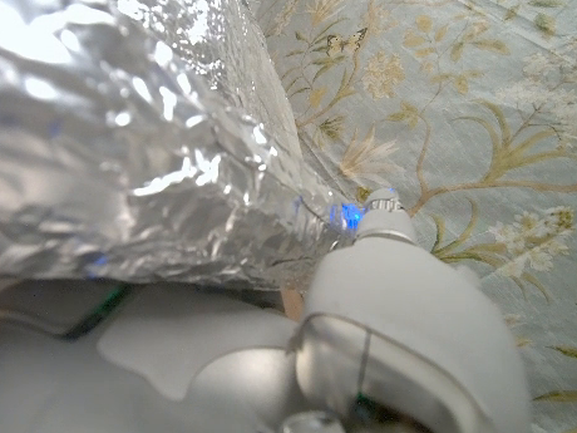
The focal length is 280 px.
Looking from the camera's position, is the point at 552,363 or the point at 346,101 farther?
the point at 346,101

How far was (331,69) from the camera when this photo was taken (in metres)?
0.613

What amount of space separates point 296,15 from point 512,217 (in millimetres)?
599

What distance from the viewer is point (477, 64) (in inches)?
19.67

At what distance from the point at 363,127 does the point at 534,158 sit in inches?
9.54

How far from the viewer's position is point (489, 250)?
43.3cm

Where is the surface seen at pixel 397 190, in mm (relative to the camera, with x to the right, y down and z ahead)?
(176, -40, 500)

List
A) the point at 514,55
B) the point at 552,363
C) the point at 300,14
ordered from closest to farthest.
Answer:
the point at 552,363 → the point at 514,55 → the point at 300,14

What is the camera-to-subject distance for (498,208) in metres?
0.441

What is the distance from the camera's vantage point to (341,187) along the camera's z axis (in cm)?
54.4

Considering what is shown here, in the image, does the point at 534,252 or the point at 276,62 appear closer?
the point at 534,252

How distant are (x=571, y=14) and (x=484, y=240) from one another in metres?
0.331

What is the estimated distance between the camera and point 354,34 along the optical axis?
606 millimetres

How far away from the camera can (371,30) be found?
0.590 meters

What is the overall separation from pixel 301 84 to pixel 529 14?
14.62 inches

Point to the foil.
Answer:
(69, 131)

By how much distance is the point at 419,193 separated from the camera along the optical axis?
1.589 feet

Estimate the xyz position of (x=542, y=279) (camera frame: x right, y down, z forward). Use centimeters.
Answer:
(32.0, 7.6, 40.6)
